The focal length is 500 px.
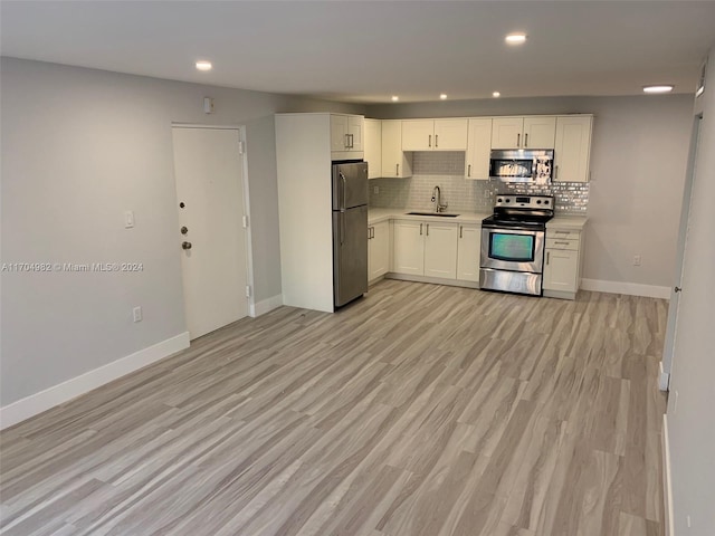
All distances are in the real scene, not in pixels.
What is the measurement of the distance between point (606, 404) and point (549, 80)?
2.76m

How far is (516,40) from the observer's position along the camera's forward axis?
8.83 ft

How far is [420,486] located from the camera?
2824 mm

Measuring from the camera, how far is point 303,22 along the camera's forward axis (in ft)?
7.61

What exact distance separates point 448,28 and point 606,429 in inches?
107

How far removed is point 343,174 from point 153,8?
11.8 feet

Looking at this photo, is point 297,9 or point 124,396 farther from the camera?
point 124,396

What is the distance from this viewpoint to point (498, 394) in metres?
3.88

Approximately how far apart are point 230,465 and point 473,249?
14.9 feet

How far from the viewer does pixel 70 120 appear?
3.64 m

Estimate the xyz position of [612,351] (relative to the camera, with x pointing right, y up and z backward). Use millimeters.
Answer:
(2378, -775, -4695)

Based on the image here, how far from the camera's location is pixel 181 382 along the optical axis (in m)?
4.11

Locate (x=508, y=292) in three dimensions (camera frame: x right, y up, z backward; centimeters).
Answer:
(197, -31, -656)

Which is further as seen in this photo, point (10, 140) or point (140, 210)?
point (140, 210)

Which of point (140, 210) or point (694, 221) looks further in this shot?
point (140, 210)

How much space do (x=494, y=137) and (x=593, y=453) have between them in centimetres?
448

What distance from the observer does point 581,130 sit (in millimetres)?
6105

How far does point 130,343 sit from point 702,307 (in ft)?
13.2

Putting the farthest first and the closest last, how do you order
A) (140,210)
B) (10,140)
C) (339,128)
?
1. (339,128)
2. (140,210)
3. (10,140)

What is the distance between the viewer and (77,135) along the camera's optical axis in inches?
146

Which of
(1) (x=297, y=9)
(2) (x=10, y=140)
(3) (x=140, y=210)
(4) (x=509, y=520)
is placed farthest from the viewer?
(3) (x=140, y=210)

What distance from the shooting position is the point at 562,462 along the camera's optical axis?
302 cm

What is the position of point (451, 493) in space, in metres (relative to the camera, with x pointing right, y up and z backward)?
(0.52, -1.23, -2.76)
